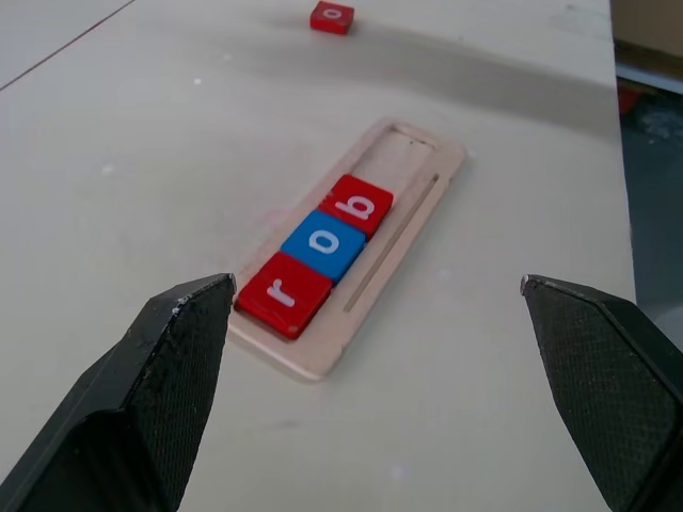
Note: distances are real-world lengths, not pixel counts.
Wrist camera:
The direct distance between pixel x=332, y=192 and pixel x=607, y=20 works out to 37.4 cm.
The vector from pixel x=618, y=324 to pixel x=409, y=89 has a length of 26.1 cm.
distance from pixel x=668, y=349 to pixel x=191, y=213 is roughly 19.7 cm
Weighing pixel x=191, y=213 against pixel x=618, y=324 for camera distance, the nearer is pixel x=618, y=324.
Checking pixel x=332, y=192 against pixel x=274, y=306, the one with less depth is pixel x=274, y=306.
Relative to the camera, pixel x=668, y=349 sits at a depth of 6.5 cm.
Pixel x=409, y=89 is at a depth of 29.6 cm.
